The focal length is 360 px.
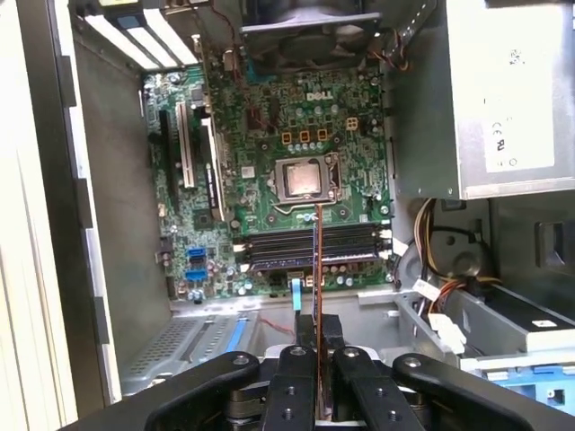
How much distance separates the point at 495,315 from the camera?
0.887 feet

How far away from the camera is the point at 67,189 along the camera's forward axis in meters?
0.22

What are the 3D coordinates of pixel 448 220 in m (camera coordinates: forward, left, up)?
(0.380, -0.173, -0.001)

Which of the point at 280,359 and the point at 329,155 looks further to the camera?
the point at 329,155

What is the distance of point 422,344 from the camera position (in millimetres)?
306

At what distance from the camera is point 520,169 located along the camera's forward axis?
0.23m

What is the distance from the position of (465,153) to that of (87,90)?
279mm

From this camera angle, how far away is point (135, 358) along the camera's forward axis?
29.7 centimetres

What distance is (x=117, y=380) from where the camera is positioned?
0.24 meters

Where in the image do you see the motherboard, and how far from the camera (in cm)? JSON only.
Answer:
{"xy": [270, 145], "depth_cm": 36.9}

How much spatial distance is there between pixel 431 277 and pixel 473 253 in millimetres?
53

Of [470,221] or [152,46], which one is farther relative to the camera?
[470,221]

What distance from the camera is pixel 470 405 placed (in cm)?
9.2

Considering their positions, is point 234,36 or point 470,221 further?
point 470,221

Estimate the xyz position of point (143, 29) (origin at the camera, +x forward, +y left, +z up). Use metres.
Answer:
(0.275, 0.113, 0.149)

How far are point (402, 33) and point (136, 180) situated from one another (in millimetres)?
271

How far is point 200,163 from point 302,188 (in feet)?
0.36

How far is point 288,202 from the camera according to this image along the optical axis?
1.207 feet
